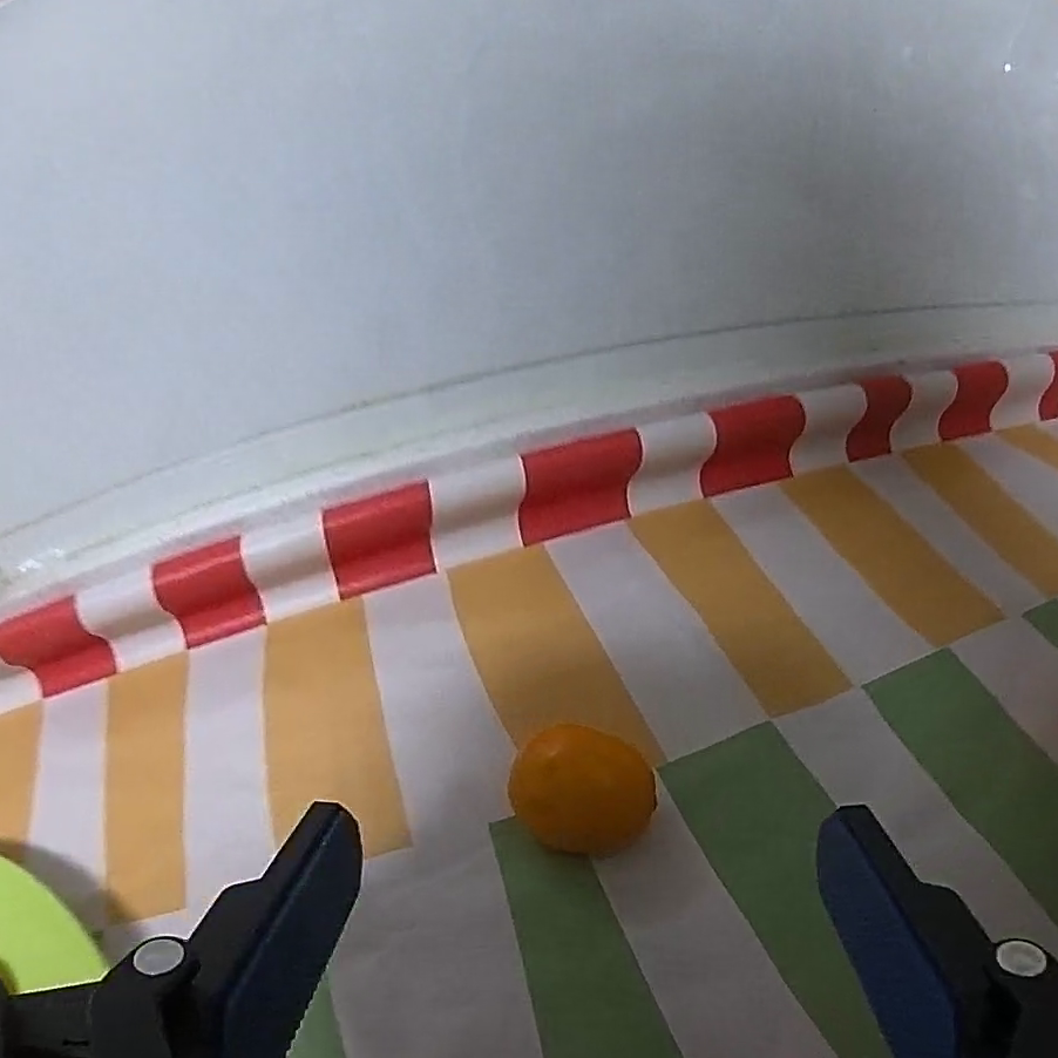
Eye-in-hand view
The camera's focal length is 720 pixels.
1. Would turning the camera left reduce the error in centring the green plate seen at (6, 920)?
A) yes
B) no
A) yes
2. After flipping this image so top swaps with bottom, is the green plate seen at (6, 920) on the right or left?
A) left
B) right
A) left
